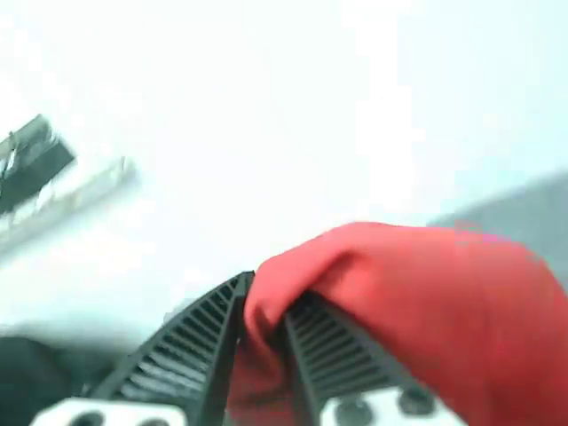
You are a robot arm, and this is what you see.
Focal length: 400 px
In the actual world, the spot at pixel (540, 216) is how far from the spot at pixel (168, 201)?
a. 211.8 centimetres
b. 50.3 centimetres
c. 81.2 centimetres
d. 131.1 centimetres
b

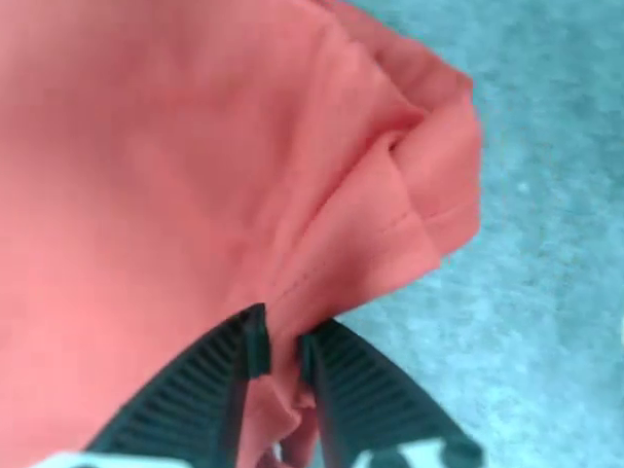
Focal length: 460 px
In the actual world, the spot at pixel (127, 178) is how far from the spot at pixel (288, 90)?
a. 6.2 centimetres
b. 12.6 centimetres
a

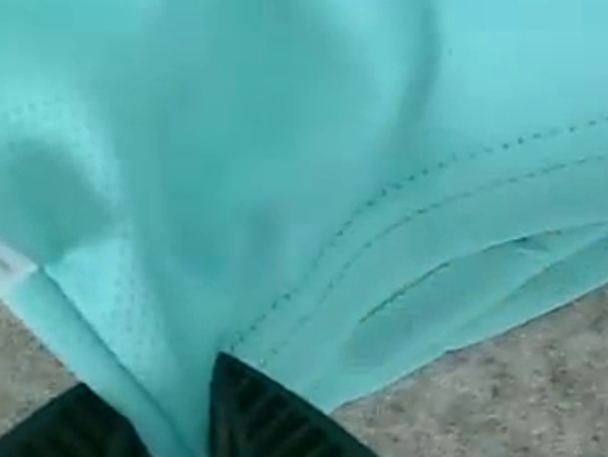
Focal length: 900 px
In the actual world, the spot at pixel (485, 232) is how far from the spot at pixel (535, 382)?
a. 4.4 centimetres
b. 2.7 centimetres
a

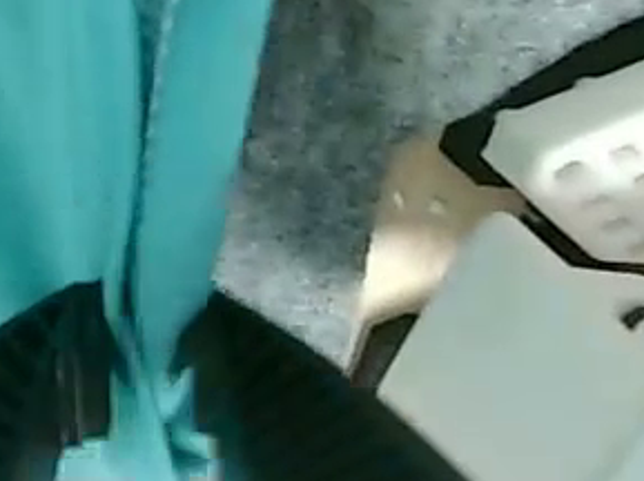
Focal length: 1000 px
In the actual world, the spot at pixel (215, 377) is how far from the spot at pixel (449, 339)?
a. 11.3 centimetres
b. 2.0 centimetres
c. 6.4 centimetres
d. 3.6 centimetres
c

